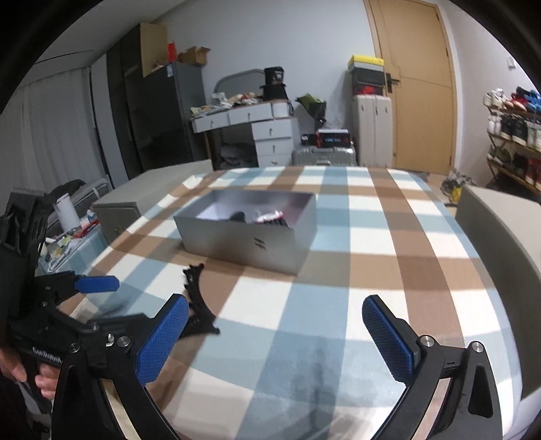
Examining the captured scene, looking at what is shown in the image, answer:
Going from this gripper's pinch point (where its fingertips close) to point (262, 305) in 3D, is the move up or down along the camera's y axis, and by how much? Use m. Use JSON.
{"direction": "down", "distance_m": 0.036}

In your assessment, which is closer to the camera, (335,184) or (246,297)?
(246,297)

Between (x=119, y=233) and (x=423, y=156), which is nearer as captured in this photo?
(x=119, y=233)

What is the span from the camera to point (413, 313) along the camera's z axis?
16.5 cm

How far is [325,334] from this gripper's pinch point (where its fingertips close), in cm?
7.8

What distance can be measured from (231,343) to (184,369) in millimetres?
53

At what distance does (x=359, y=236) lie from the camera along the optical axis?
286 mm

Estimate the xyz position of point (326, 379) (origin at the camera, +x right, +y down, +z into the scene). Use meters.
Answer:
(0.039, 0.113, 0.132)

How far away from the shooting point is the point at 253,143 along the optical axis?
80.70 inches

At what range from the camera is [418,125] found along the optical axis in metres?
1.539

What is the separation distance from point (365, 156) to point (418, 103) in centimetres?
100.3

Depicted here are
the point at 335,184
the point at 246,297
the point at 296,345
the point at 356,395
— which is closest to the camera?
the point at 356,395

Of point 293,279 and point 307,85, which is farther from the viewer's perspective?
point 307,85

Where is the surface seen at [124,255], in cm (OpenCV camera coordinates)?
(-29.0, 3.8, 32.1)

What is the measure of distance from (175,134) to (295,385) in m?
2.233

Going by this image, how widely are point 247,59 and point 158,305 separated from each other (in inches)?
92.71

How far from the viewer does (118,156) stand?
6.976 ft

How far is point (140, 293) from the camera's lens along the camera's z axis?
0.765 ft

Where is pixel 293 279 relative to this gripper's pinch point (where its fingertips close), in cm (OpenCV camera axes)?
(1.8, 1.4, 10.5)

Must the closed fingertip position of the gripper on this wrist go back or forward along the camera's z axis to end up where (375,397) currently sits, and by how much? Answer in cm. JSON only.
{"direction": "back", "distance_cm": 2.0}

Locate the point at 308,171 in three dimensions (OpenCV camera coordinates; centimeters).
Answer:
(9.1, -18.6, 58.1)

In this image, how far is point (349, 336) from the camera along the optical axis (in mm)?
162

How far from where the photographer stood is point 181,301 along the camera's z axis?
99mm

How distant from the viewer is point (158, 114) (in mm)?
1655

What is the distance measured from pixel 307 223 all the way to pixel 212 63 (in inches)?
97.82

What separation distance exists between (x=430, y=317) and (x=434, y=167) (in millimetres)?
2351

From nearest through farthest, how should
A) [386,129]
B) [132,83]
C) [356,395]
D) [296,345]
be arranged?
[356,395] → [296,345] → [386,129] → [132,83]
